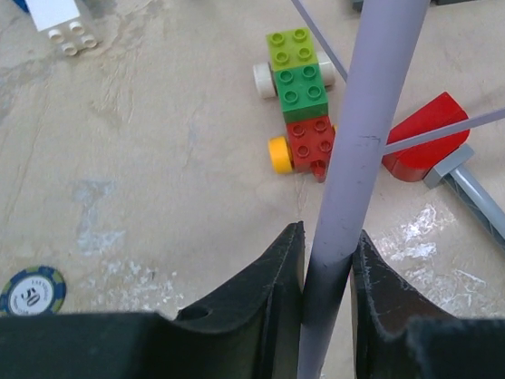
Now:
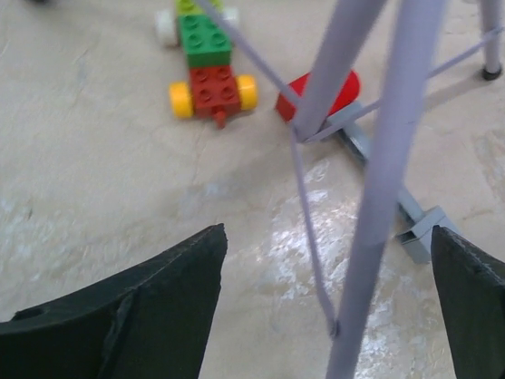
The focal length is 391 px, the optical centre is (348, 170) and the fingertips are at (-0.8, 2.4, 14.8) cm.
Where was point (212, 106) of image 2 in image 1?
[310, 161]
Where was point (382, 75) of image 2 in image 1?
[492, 112]
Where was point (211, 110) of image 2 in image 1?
[310, 165]
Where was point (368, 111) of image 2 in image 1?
[477, 152]
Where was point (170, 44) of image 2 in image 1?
[269, 96]
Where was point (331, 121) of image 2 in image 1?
[439, 171]
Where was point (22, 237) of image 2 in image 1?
[147, 297]
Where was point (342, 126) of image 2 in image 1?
[449, 172]
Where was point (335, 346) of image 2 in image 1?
out of view
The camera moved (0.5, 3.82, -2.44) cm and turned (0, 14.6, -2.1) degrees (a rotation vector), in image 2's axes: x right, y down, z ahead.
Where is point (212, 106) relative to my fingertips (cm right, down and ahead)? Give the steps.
Match in image 1: (310, 161)
Lens distortion: small
With the camera's turn undone = (310, 161) rotated by (0, -14.6, 2.1) degrees = (205, 157)
Shift in y = 157 - 106 = 51 px
Pixels from centre = 157 - 170 = -13 px
Depth = (focal length * move down - pixels from centre * move ahead) / shift = (391 * 3.82 - (-13) * (-2.44)) / 51 = (1493.62 - 31.72) / 51 = 1461.9 / 51 = 28.7 cm
Right of the camera = (x - centre x) * depth / focal length = (212 - 348) * 28.7 / 391 = -10.0 cm
Down from the camera = (y - centre y) * depth / focal length = (106 - 170) * 28.7 / 391 = -4.7 cm
Offset = (right, down, depth) - fingertips = (-10.0, -4.7, 28.7) - (-0.8, 2.4, 14.8) = (-9.2, -7.1, 13.9) cm
If I closed now, would that point be between the fingertips? no
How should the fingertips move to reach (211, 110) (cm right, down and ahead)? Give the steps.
Match in image 1: (310, 165)
Lens distortion: small
With the camera's turn undone = (310, 165) rotated by (0, -14.6, 2.1) degrees = (205, 161)
Shift in y = 161 - 110 = 51 px
Pixels from centre = 161 - 170 = -9 px
Depth = (focal length * move down - pixels from centre * move ahead) / shift = (391 * 3.82 - (-9) * (-2.44)) / 51 = (1493.62 - 21.96) / 51 = 1471.66 / 51 = 28.9 cm
Right of the camera = (x - centre x) * depth / focal length = (211 - 348) * 28.9 / 391 = -10.1 cm
Down from the camera = (y - centre y) * depth / focal length = (110 - 170) * 28.9 / 391 = -4.4 cm
Offset = (right, down, depth) - fingertips = (-10.1, -4.4, 28.9) - (-0.8, 2.4, 14.8) = (-9.3, -6.8, 14.1) cm
If I closed now, would that point be between the fingertips? no
